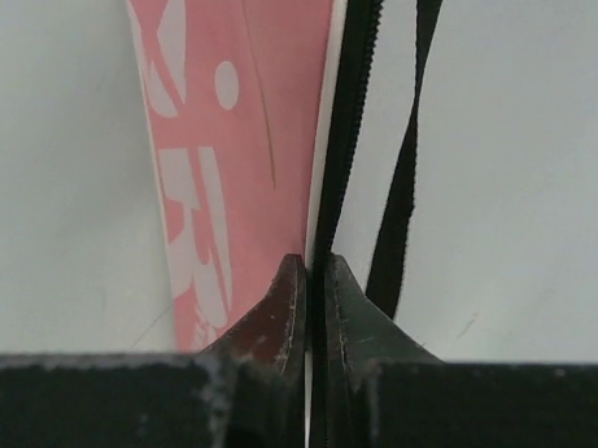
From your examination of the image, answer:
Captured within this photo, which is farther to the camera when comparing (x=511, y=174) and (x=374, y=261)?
(x=511, y=174)

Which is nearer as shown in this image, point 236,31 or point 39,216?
point 236,31

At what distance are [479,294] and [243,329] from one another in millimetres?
363

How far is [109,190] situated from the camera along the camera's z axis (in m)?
0.30

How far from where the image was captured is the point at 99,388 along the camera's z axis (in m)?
0.03

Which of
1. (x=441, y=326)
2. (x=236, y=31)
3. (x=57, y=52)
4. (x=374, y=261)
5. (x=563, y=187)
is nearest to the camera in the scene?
(x=236, y=31)

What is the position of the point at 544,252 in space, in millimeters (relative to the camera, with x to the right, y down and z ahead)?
(218, 25, 441)

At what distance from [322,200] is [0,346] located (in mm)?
243

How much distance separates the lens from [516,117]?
41.6 centimetres

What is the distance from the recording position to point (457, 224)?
1.311ft

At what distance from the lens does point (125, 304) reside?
1.008 feet

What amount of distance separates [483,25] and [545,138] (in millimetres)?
115

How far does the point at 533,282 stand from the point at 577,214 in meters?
0.08

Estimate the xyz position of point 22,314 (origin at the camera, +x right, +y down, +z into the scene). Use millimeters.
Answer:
(-153, 50, 287)

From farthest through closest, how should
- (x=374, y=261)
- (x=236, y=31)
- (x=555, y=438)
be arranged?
(x=374, y=261) → (x=236, y=31) → (x=555, y=438)

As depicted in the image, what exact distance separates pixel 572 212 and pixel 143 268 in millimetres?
375

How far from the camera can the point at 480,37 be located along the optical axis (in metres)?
0.39

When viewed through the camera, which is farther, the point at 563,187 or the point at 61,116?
the point at 563,187

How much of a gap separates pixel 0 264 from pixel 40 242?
0.02m

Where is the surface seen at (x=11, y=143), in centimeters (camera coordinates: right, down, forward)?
(-15.6, -4.4, 27.6)

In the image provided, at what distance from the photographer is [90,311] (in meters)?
0.30

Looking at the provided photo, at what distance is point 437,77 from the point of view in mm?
380

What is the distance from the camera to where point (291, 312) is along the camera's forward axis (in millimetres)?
98
